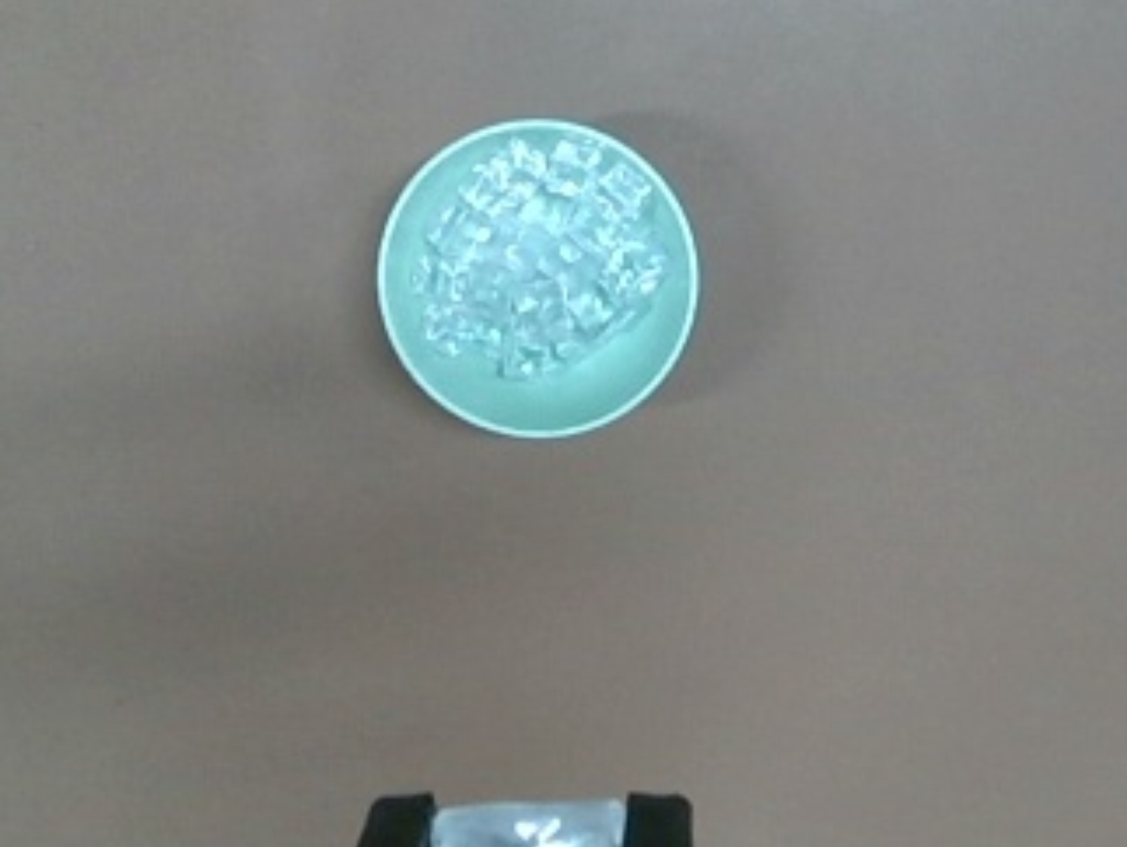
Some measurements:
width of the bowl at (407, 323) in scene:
14 cm
